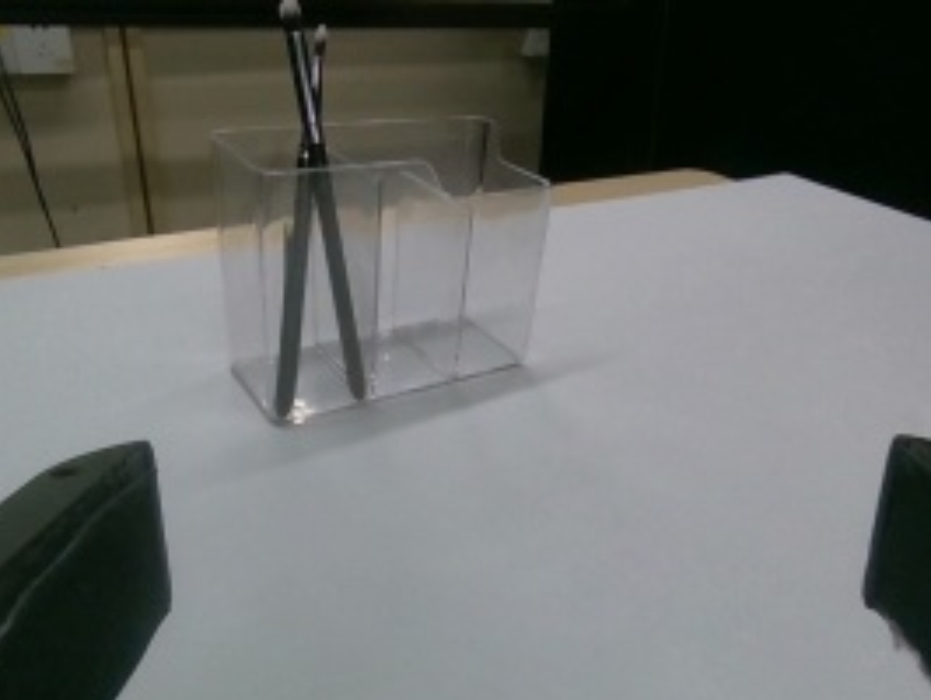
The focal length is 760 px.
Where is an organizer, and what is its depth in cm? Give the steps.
Position in the image: (418, 316)
Edge pixels: (226, 278), (540, 258)
Apparent span = sqrt((540 - 226)**2 + (278 - 258)**2) = 315 px
True span ~ 13.1 cm
Distance from the camera = focal length * true span / apparent span = 760 * 13.1 / 315 = 31.6 cm
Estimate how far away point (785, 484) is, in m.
0.296
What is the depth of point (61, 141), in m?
1.324
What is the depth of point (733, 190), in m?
0.645
